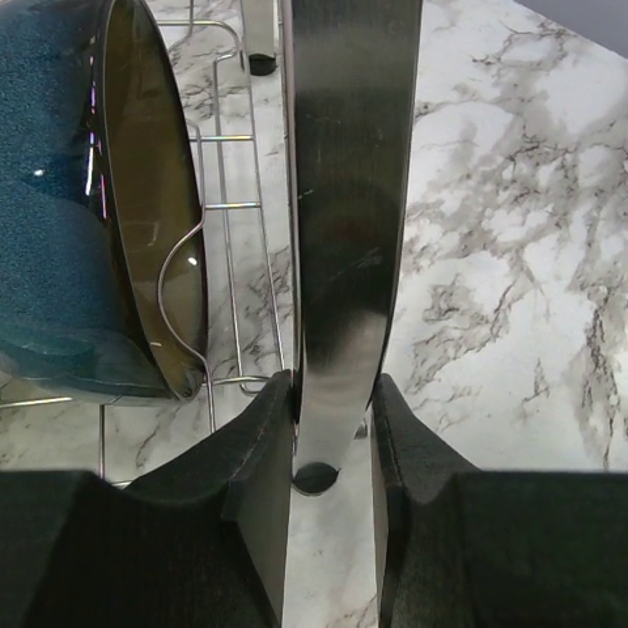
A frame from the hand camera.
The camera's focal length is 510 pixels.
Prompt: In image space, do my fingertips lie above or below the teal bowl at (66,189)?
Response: below

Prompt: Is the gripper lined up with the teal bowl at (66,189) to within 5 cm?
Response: nope

